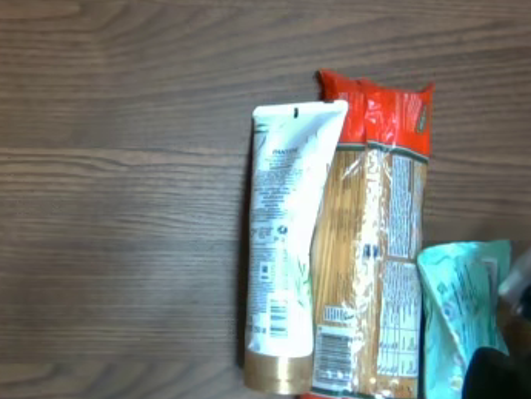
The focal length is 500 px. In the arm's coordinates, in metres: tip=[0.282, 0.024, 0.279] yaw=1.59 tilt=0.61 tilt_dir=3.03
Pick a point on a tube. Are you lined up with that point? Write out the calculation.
Tube: at (297, 128)
Going straight down, the gripper lands at: (155, 300)
Gap right in the picture ≈ 0.102 m
Gap up in the picture ≈ 0.127 m
Picture right, in the arm's axes = (cos(yaw), sin(yaw)) = (cos(1.59), sin(1.59)) = (-0.019, 1.000)
Picture up, in the arm's axes = (-sin(yaw), cos(yaw)) = (-1.000, -0.019)
Move = gap right × picture right + gap up × picture up = 0.102 × (-0.019, 1.000) + 0.127 × (-1.000, -0.019) = (-0.129, 0.100) m
Target = tip + move = (0.282, 0.024) + (-0.129, 0.100) = (0.153, 0.124) m
Distance to move = √((-0.129)² + 0.100²) = 0.163 m
Lined up (within 0.02 m)? 0.163 ≥ 0.02, so no
